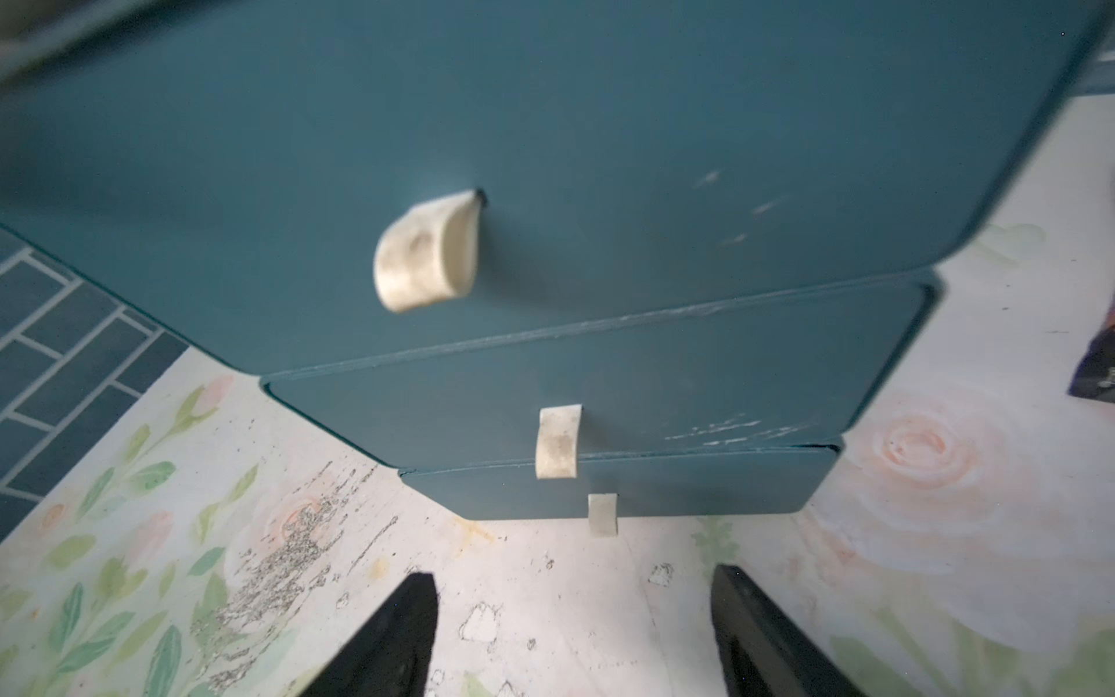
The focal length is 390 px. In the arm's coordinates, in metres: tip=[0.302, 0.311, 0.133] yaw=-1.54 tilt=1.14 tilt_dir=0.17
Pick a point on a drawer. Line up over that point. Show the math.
Drawer: at (737, 373)
Going straight down, the gripper lands at: (636, 634)
Offset right in the image ≈ 0.050 m
Offset up in the image ≈ 0.045 m
Image right, in the arm's axes = (cos(yaw), sin(yaw)) = (cos(-1.54), sin(-1.54)) = (0.031, -1.000)
Image up, in the arm's axes = (-sin(yaw), cos(yaw)) = (1.000, 0.031)
Move = offset right × image right + offset up × image up = 0.050 × (0.031, -1.000) + 0.045 × (1.000, 0.031) = (0.047, -0.049) m
Goal = tip + move = (0.302, 0.311) + (0.047, -0.049) = (0.349, 0.262) m
Length of the move = √(0.047² + (-0.049)²) = 0.068 m
Lined up before moving (within 0.02 m)? 0.068 ≥ 0.02, so no
